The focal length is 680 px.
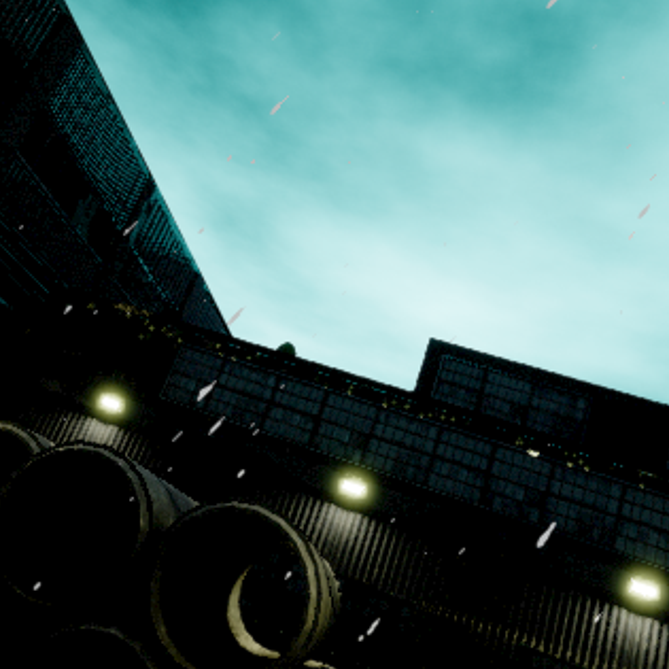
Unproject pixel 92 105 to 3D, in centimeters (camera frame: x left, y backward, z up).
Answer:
(788, -2127, 739)

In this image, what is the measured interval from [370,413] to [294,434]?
1824 millimetres

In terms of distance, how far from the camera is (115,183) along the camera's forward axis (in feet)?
78.6

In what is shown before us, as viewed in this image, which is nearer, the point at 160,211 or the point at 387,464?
the point at 387,464

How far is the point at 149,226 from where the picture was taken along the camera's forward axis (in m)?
27.4

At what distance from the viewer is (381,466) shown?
15.3m

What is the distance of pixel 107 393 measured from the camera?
16.1 m

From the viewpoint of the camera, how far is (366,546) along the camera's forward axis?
14.5m

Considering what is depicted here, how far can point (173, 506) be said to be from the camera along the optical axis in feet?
29.6

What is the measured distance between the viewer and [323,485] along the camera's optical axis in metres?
15.0

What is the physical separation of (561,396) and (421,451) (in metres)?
5.44

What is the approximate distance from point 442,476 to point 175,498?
7383 mm

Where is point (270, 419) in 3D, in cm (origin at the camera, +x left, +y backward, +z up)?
(155, -1581, -199)

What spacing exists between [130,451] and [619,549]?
10.7 meters

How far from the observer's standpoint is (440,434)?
15511 millimetres

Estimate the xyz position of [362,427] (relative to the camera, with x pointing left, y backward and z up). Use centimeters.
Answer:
(-56, -1564, -214)

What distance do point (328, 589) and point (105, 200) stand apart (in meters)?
18.7

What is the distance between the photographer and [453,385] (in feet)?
62.5

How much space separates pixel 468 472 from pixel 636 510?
134 inches
